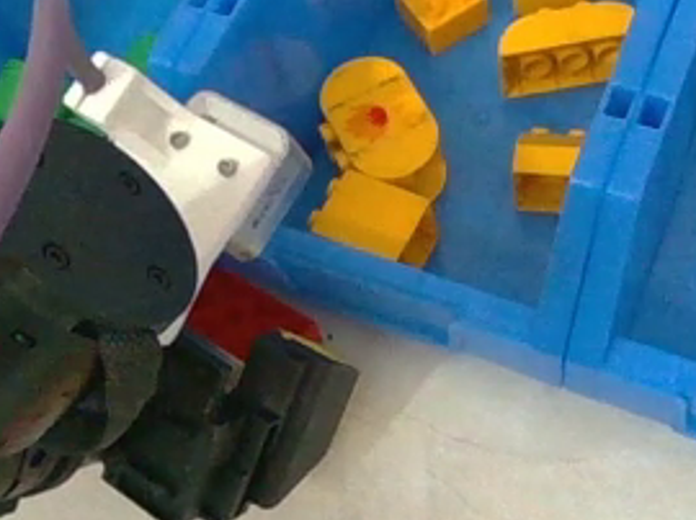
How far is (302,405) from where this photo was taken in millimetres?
340

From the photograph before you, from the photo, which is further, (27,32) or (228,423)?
(27,32)

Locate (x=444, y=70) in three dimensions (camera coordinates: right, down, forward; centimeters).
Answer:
(4.4, -8.6, 46.0)

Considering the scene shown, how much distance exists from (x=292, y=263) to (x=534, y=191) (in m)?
0.109

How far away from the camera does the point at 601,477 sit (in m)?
0.372

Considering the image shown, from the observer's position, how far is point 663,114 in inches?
12.19

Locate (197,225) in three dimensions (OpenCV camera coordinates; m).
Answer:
(-0.046, -0.011, 0.310)

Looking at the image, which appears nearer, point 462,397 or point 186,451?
point 186,451

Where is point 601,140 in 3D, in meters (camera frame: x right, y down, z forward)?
(0.077, -0.036, 0.304)

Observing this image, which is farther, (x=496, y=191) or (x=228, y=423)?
(x=496, y=191)

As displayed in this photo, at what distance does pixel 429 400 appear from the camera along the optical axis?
0.397 meters

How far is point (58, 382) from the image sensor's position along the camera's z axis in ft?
0.699

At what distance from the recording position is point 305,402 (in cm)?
34.0

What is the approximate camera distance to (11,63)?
470mm

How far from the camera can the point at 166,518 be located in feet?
1.087

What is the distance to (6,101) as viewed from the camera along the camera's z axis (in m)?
0.455

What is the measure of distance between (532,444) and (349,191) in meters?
0.121

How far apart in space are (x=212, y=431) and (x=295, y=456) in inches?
1.72

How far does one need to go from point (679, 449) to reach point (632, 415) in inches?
0.81

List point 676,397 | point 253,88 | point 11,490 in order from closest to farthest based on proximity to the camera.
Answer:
1. point 11,490
2. point 676,397
3. point 253,88

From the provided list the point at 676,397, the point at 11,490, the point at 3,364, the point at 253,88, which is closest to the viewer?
the point at 3,364

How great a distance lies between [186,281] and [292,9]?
18.9 centimetres

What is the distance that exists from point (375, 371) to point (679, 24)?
17.7 centimetres
